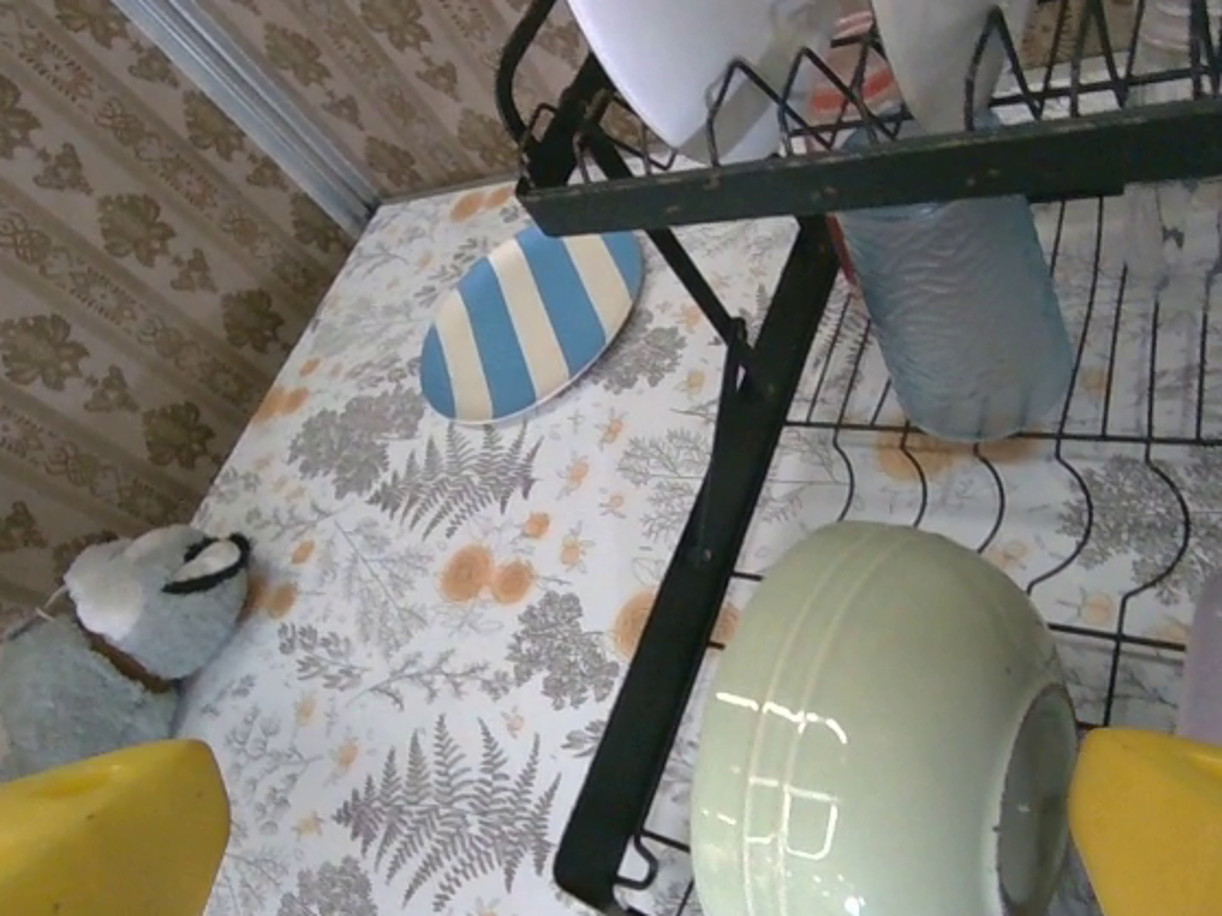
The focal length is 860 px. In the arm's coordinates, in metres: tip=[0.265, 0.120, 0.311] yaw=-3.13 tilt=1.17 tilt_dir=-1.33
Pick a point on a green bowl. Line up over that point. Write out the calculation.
Green bowl: pixel (873, 757)
Going straight down, the gripper lands: below the picture
Gap right in the picture ≈ -0.007 m
Gap up in the picture ≈ 0.043 m
Picture right, in the arm's axes = (cos(yaw), sin(yaw)) = (cos(-3.13), sin(-3.13)) = (-1.000, -0.012)
Picture up, in the arm's axes = (-sin(yaw), cos(yaw)) = (0.012, -1.000)
Move = gap right × picture right + gap up × picture up = -0.007 × (-1.000, -0.012) + 0.043 × (0.012, -1.000) = (0.008, -0.043) m
New position = tip + move = (0.265, 0.120) + (0.008, -0.043) = (0.273, 0.077) m
Distance to move = √(0.008² + (-0.043)²) = 0.044 m
Lined up before the move (within 0.02 m)? 0.044 ≥ 0.02, so no
